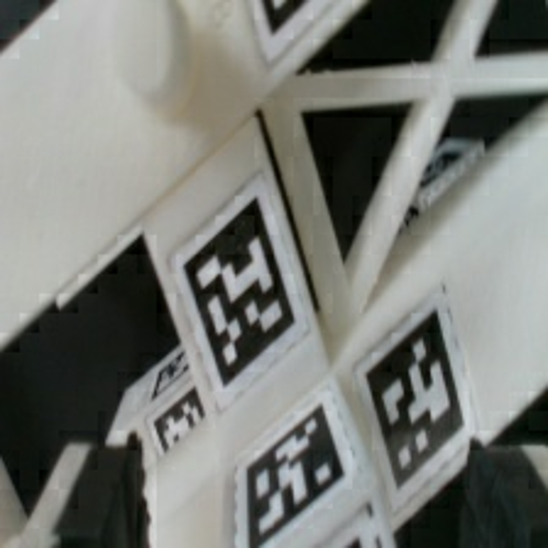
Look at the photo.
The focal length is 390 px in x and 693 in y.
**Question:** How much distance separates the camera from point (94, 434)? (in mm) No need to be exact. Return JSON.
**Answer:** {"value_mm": 200}

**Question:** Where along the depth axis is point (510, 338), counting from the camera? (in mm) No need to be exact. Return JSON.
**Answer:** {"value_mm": 100}

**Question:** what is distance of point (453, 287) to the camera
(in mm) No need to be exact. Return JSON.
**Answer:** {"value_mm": 98}

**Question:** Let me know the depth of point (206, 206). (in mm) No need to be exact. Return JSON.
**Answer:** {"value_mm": 90}

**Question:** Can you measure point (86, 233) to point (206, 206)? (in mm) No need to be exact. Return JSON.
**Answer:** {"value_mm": 27}

